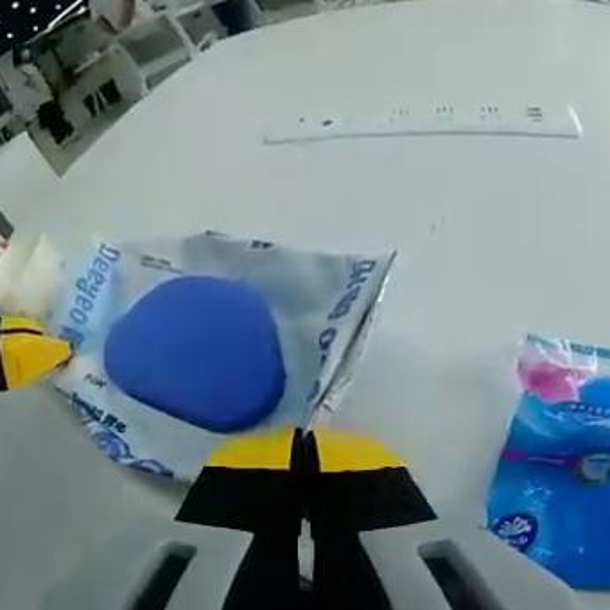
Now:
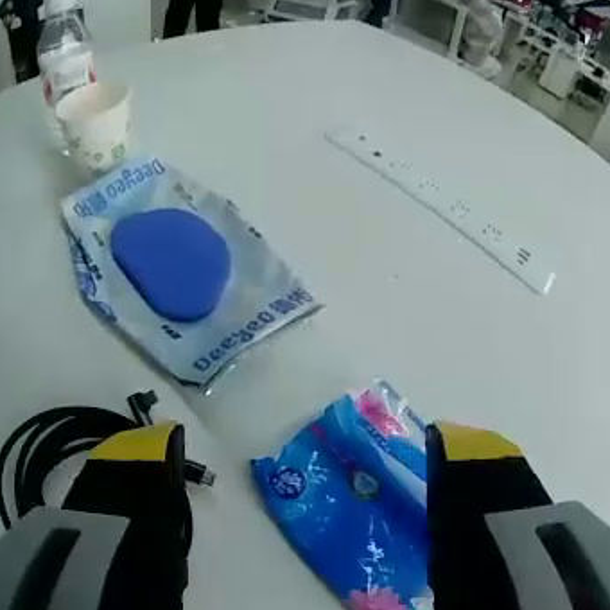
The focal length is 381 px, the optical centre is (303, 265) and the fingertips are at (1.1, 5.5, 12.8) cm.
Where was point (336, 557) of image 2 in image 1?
out of view
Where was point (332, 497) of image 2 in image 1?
[570, 506]
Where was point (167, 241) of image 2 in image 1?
[172, 327]
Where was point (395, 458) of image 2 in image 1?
[604, 413]
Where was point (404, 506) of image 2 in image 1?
out of view
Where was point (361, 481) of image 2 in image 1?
[591, 466]
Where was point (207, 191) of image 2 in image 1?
[179, 240]
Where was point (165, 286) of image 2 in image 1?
[207, 387]
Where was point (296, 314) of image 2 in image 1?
[362, 306]
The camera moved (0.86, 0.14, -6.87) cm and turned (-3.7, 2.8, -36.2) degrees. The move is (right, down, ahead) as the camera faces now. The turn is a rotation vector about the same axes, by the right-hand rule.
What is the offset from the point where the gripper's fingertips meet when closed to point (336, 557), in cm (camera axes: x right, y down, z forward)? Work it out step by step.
Same point in image 1: out of view, so can't triangulate
Depth ≈ 15.0 cm
Right of the camera ≈ 1.7 cm
Down from the camera ≈ 14.7 cm
Offset = (right, down, depth) - fingertips = (1.7, 14.7, 15.0) - (1.1, 5.5, 12.8) = (0.6, 9.2, 2.2) cm
Is that point where the fingertips would close? no
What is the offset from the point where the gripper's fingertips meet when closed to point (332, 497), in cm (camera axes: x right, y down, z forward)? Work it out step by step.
Same point in image 1: (570, 506)
Lens distortion: too large to triangulate
Depth ≈ 16.9 cm
Right of the camera ≈ 1.5 cm
Down from the camera ≈ 11.9 cm
Offset = (right, down, depth) - fingertips = (1.5, 11.9, 16.9) - (1.1, 5.5, 12.8) = (0.4, 6.4, 4.1) cm
Is that point where the fingertips would close? no
